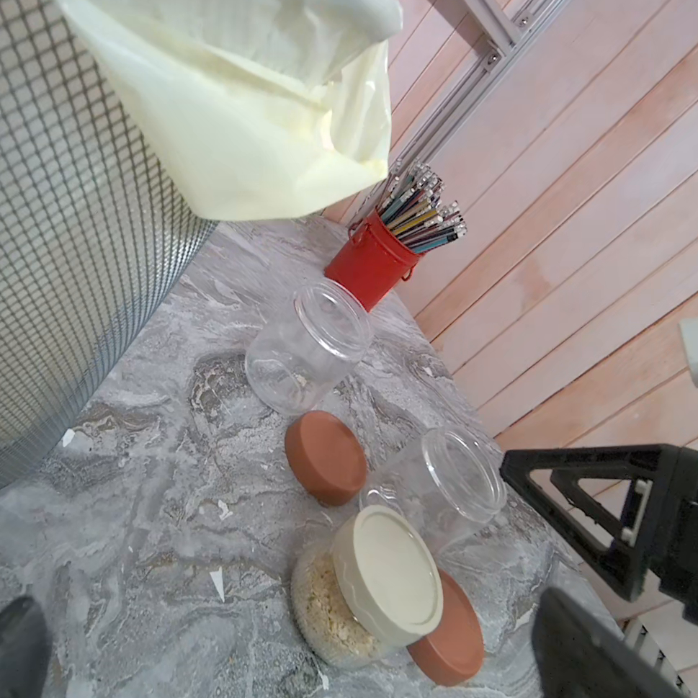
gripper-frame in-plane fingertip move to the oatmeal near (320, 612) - Right 0.02 metres, then down 0.20 metres
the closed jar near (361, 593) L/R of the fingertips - Right
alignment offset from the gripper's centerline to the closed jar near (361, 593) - Right 0.04 metres, then down 0.17 metres
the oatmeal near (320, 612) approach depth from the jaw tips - 0.14 metres
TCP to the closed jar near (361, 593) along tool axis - 0.13 metres
